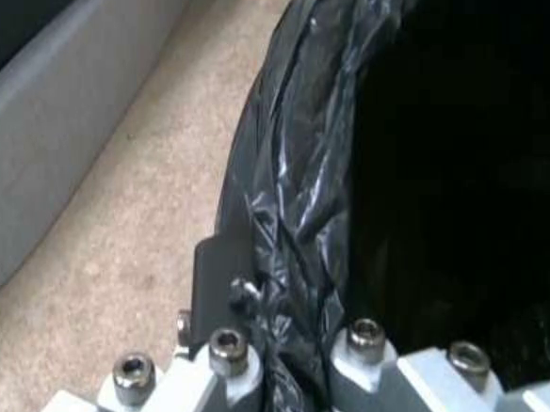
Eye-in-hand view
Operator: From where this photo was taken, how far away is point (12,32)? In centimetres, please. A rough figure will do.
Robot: 57
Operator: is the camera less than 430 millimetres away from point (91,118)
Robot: No.
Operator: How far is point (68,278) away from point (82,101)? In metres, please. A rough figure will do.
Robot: 0.22
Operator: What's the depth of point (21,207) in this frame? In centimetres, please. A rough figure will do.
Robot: 61
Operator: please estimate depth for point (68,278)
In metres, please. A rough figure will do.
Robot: 0.61
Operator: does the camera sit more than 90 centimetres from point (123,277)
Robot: No.
